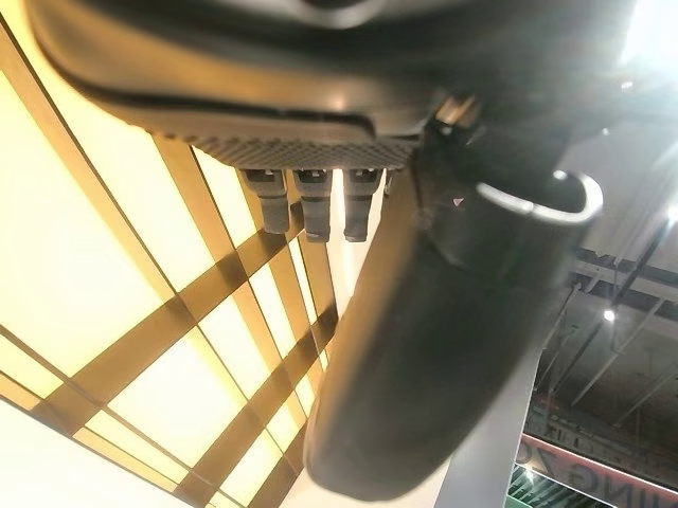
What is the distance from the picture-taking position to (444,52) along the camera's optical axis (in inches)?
1.85

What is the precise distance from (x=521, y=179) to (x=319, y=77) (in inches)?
1.44

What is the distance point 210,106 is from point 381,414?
68 mm

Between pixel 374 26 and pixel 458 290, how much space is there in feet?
0.137

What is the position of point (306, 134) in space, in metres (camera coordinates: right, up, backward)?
(-0.009, 0.025, -0.060)

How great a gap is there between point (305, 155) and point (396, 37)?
1.26 inches

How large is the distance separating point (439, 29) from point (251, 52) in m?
0.026

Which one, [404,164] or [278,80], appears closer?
[278,80]

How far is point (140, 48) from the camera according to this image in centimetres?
4.2

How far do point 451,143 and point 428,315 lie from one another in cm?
3.1

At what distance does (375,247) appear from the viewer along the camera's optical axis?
0.066 meters

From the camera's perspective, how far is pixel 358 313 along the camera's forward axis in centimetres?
6.8

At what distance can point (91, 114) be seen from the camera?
20.56 inches

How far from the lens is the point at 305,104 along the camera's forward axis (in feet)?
0.169

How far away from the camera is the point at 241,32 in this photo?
42mm

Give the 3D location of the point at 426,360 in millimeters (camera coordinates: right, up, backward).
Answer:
(14, -18, -64)

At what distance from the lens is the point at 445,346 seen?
0.063 m

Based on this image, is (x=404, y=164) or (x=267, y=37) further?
(x=404, y=164)

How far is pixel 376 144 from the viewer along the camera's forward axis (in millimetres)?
63

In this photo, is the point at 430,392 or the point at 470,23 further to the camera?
the point at 430,392

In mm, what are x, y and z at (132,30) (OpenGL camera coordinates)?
(-27, 30, -40)
